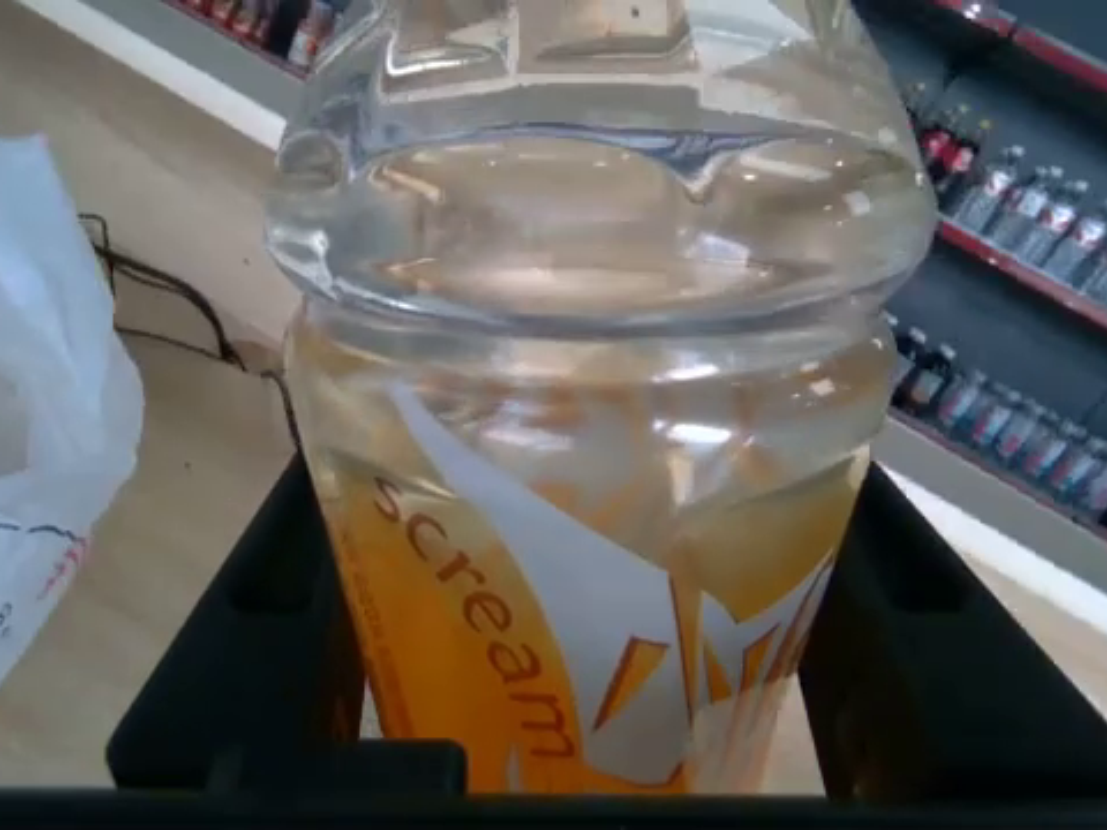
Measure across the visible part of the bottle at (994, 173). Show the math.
Physical size ≈ 17.6 cm
Edge pixels: (960, 224), (1013, 146)
Size in the image = √((1013 - 960)² + (224 - 146)²) = 94 px
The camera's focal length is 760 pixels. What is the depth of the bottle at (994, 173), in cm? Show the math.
Distance = focal length · physical size / size in the image = 760 · 17.6 / 94 = 142.3 cm
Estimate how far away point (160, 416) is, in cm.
41.7
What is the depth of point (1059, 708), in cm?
6.5
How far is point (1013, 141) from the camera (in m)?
1.54
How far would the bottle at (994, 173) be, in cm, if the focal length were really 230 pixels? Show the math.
Distance = focal length · physical size / size in the image = 230 · 17.6 / 94 = 43.1 cm
